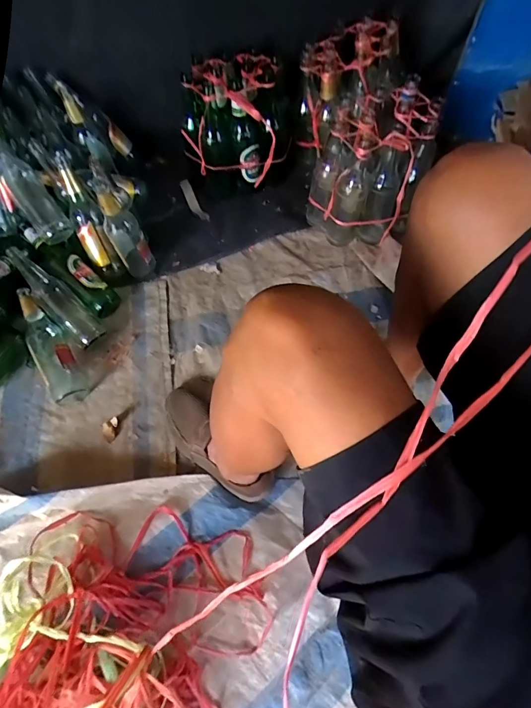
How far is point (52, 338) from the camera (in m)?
0.810
